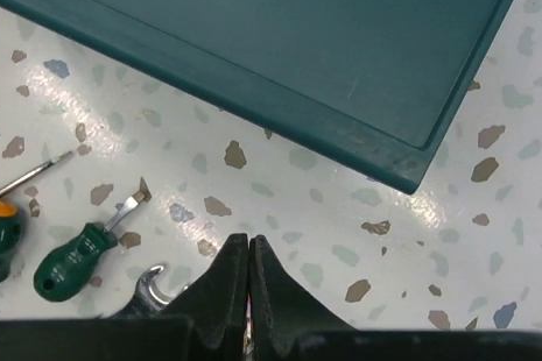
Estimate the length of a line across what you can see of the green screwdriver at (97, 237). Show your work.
Actual span ~ 10.1 cm
Endpoints: (40, 295), (147, 188)
Span in pixels = sqrt((147 - 40)**2 + (295 - 188)**2) = 151 px
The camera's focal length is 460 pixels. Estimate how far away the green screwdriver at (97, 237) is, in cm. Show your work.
Distance from the camera = focal length * actual span / span in pixels = 460 * 10.1 / 151 = 30.8 cm
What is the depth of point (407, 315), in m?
0.323
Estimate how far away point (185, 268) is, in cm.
33.1
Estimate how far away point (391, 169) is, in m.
0.151
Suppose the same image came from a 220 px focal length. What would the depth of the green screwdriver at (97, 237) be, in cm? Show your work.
Distance from the camera = focal length * actual span / span in pixels = 220 * 10.1 / 151 = 14.7 cm
